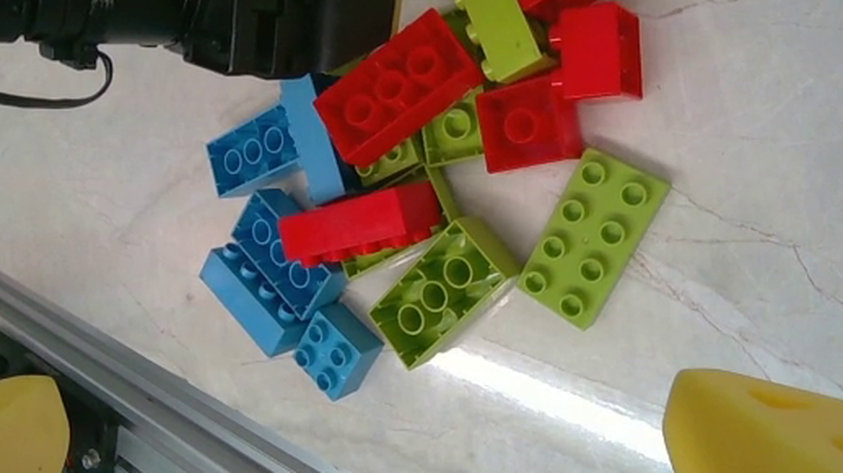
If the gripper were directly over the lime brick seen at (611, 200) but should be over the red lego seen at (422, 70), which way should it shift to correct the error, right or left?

Left

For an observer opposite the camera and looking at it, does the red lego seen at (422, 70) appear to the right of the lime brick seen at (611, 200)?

Yes

